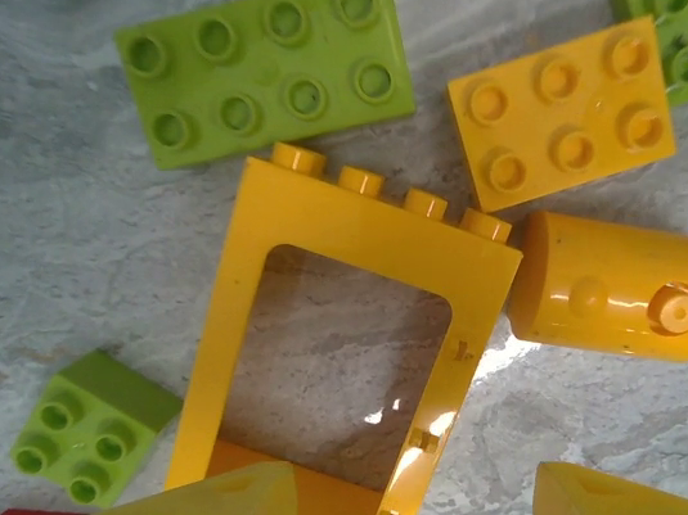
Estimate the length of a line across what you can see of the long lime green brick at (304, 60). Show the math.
Actual size ≈ 6.3 cm
Opposite edges: (136, 100), (400, 38)
Size in pixels = √((400 - 136)² + (100 - 38)²) = 271 px
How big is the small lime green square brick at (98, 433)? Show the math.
Actual size ≈ 3.2 cm
Opposite edges: (40, 398), (143, 460)
Size in pixels = √((143 - 40)² + (460 - 398)²) = 120 px
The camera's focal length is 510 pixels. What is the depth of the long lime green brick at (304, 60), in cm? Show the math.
Depth = focal length · actual size / size in pixels = 510 · 6.3 / 271 = 11.9 cm
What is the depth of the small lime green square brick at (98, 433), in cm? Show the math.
Depth = focal length · actual size / size in pixels = 510 · 3.2 / 120 = 13.6 cm
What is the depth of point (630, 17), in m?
0.121
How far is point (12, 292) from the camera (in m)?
0.148
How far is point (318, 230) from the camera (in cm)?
11.1
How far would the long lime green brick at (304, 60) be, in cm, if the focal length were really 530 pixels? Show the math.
Depth = focal length · actual size / size in pixels = 530 · 6.3 / 271 = 12.3 cm
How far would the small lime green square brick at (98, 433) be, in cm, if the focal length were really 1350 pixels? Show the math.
Depth = focal length · actual size / size in pixels = 1350 · 3.2 / 120 = 36.0 cm
